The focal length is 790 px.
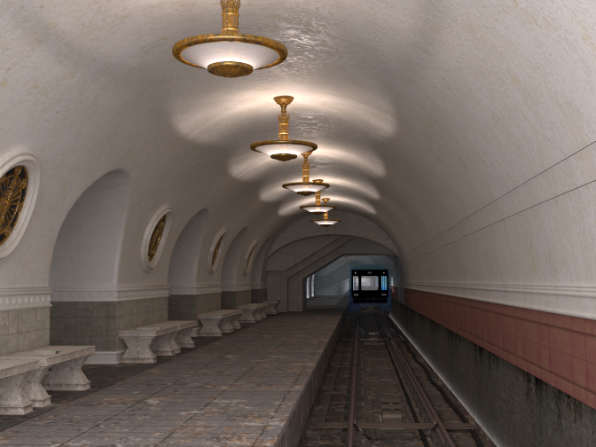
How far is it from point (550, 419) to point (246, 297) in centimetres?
1917

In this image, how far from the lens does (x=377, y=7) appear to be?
7084mm

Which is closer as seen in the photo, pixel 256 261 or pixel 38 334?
pixel 38 334

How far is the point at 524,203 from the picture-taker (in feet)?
25.3

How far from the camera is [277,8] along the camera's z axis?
788cm

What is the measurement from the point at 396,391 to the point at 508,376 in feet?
24.4

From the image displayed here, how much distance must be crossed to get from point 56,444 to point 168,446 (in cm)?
90

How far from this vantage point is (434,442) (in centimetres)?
1106

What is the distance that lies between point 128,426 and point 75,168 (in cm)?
376

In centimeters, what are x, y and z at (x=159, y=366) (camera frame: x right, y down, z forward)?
(-209, 215, 1186)

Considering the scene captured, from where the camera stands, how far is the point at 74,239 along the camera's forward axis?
12.5 metres

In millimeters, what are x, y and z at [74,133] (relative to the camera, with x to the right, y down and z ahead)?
(-2537, -1025, 8967)

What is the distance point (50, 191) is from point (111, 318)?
3.70m

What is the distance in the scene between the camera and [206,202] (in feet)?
54.8

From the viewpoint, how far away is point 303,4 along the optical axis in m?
7.67

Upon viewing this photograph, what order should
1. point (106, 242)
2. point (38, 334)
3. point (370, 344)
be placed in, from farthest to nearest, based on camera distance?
point (370, 344) → point (106, 242) → point (38, 334)

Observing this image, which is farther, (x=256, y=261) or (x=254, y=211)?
(x=256, y=261)

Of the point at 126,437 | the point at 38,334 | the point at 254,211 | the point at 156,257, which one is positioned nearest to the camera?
the point at 126,437

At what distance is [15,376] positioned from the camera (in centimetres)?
769

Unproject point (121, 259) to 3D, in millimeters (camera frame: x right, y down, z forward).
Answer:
(-2812, 570, 12535)

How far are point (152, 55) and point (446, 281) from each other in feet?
30.1

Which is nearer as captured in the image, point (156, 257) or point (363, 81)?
point (363, 81)

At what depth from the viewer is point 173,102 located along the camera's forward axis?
10.4 meters
